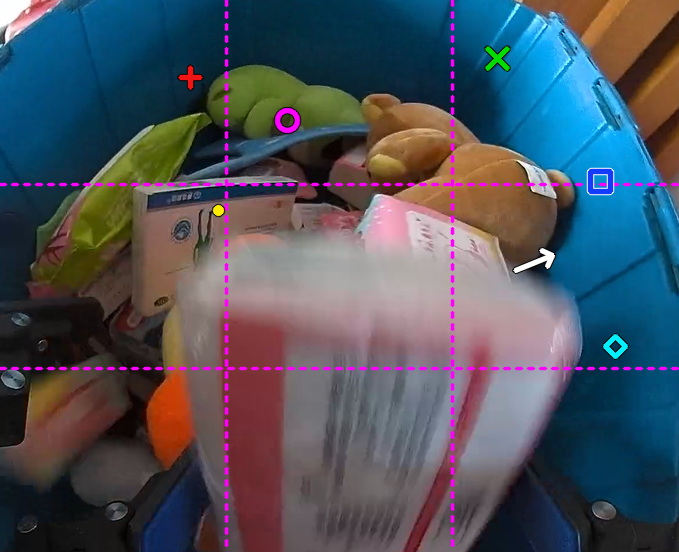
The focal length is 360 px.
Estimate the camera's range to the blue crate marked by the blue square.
about 16.8 cm
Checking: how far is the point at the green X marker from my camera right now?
about 33.7 cm
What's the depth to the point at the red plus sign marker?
about 33.6 cm
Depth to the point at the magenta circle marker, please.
about 37.5 cm
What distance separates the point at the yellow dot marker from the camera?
about 19.6 cm
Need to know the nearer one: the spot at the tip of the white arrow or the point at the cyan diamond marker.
the point at the cyan diamond marker
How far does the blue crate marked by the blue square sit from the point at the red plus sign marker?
about 39.8 cm
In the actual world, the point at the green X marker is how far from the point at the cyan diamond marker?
about 36.2 cm
